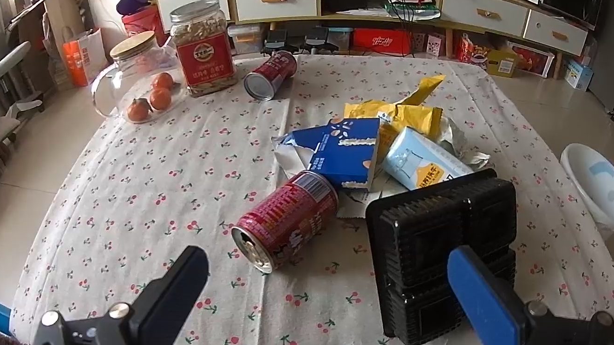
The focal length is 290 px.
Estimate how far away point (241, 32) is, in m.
1.20
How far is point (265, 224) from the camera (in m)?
0.21
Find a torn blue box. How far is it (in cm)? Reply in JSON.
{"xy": [345, 154], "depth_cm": 27.1}
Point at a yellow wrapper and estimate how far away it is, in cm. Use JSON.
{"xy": [402, 114], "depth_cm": 29.5}
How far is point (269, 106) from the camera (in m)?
0.41
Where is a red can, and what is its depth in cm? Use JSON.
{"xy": [283, 223], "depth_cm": 21.4}
